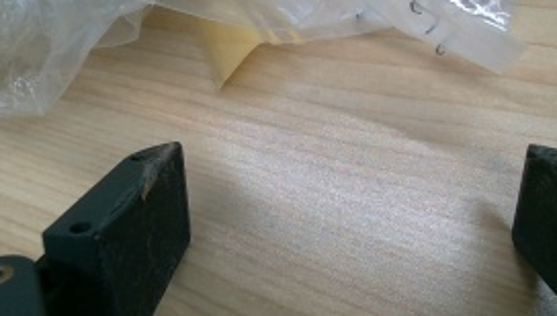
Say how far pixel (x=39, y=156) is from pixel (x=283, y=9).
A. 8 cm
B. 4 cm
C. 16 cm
A
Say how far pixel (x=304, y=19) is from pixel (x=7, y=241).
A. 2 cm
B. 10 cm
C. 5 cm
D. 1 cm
B
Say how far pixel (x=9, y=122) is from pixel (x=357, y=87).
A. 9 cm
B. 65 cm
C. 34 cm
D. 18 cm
A
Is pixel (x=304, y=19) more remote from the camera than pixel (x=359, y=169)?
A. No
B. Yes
B
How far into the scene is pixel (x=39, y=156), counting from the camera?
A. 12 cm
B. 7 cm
A
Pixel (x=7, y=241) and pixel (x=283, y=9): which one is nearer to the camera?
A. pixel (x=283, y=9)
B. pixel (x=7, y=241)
B
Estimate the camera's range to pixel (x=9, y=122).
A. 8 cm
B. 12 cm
B
